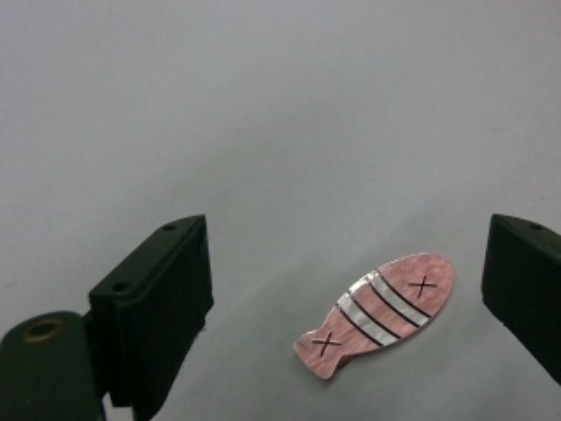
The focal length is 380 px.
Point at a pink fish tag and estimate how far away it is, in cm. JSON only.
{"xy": [393, 300], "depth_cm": 12.6}
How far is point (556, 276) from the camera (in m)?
0.073
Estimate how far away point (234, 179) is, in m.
0.151
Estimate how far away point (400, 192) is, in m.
0.145
